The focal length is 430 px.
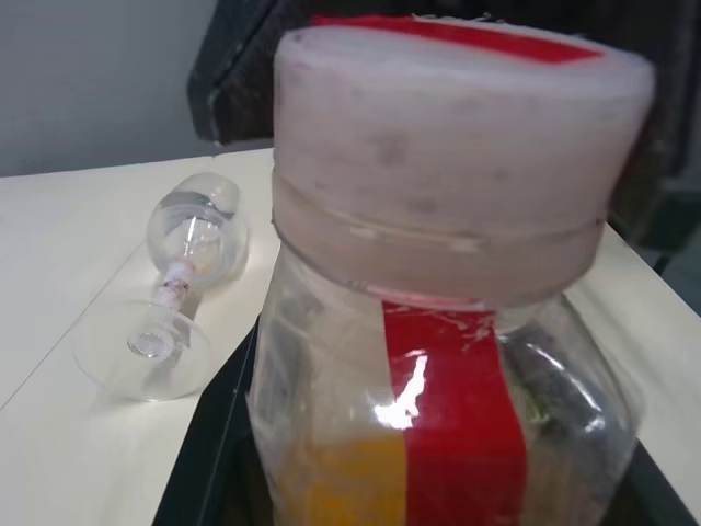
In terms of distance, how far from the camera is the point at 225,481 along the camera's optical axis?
5.6 cm

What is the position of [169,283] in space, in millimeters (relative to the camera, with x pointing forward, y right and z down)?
(290, -121, 11)

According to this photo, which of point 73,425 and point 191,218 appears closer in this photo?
point 73,425

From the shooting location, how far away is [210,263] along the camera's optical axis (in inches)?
12.95

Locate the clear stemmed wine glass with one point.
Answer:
(181, 292)

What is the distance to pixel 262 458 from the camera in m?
0.06

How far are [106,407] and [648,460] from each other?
25.7cm

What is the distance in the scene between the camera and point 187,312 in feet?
0.98

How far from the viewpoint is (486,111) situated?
67 millimetres

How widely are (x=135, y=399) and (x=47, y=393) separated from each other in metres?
0.06

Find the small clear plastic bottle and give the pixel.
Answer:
[439,362]

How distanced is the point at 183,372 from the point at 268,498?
212 mm

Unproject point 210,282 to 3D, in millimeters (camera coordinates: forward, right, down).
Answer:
(324, -104, 11)

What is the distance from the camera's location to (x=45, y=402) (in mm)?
250

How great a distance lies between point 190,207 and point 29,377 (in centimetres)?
15.5

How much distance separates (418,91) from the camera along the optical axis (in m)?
0.07

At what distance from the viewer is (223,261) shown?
33.7 cm

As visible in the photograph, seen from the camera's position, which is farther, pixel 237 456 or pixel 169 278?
pixel 169 278

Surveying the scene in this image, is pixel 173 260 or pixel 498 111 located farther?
pixel 173 260
